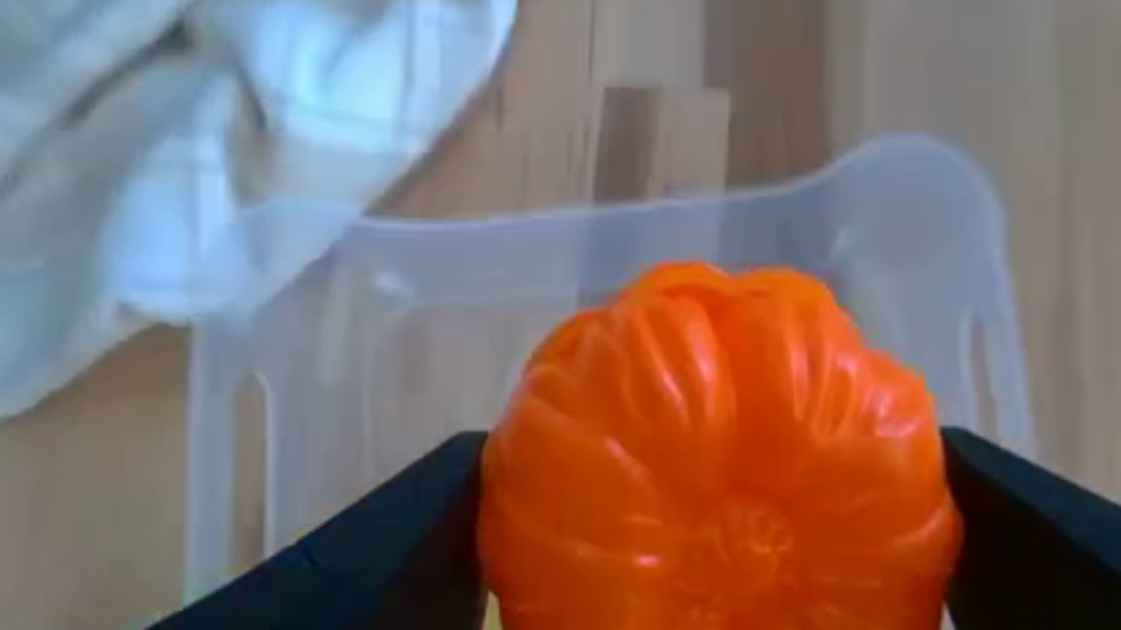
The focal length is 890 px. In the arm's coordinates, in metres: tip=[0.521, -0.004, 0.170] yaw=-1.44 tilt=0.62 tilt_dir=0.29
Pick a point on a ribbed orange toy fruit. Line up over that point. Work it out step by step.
Ribbed orange toy fruit: pixel (718, 541)
Spot straight below the gripper: (719, 467)
Gap right in the picture ≈ 0.000 m
Gap up in the picture ≈ -0.009 m
Picture right, in the arm's axes = (cos(yaw), sin(yaw)) = (cos(-1.44), sin(-1.44)) = (0.130, -0.991)
Picture up, in the arm's axes = (-sin(yaw), cos(yaw)) = (0.991, 0.130)
Move = gap right * picture right + gap up * picture up = 0.000 * (0.130, -0.991) + (-0.009) * (0.991, 0.130) = (-0.009, -0.001) m
Goal = tip + move = (0.521, -0.004) + (-0.009, -0.001) = (0.512, -0.005) m
Distance to move = sqrt((-0.009)^2 + (-0.001)^2) = 0.009 m
Already lined up (within 0.02 m)? 0.009 < 0.02, so yes
